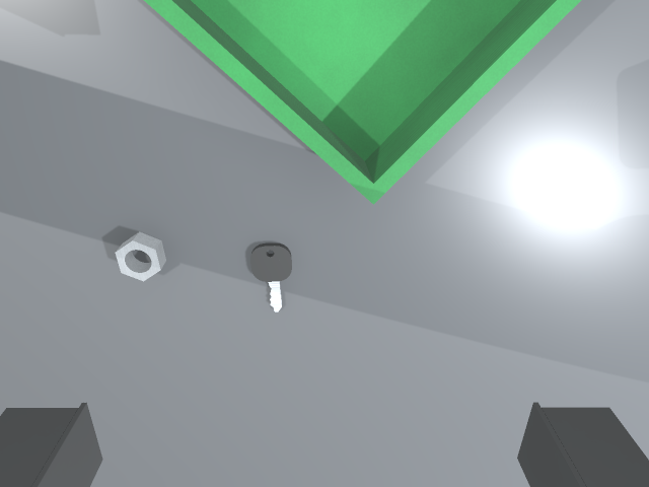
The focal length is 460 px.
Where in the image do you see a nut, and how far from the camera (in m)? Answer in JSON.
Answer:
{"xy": [138, 266], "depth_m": 0.229}

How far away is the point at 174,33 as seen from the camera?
188 millimetres

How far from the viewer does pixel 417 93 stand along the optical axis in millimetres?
198

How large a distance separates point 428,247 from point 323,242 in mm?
53

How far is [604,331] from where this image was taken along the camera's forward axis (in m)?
0.26

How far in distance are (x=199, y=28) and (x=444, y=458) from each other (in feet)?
0.94

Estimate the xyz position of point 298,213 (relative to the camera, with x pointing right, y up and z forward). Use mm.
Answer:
(-13, 14, 224)

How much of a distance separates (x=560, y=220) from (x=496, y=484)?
196mm

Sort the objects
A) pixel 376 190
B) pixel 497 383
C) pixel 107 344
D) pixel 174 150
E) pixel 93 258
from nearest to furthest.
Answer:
pixel 376 190 < pixel 174 150 < pixel 93 258 < pixel 107 344 < pixel 497 383

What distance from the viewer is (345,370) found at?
0.881ft

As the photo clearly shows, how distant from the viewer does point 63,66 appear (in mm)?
192

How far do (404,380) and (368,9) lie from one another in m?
0.20

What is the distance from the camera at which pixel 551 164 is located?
0.714 feet

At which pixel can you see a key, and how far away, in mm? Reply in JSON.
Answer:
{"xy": [272, 268], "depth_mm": 233}

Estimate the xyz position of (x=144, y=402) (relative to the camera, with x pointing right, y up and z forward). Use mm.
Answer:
(-106, -94, 274)

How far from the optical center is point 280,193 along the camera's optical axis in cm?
22.0

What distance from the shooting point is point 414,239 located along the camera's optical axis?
0.23m

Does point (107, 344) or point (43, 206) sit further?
point (107, 344)
